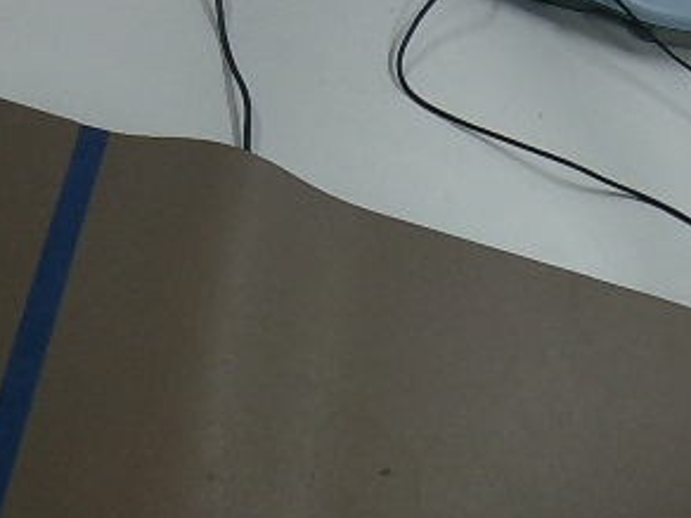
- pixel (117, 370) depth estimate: 365 mm
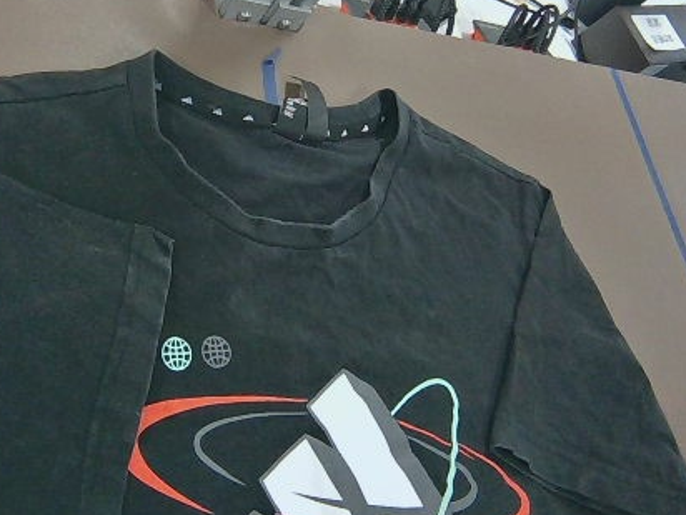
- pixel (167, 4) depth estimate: 494 mm
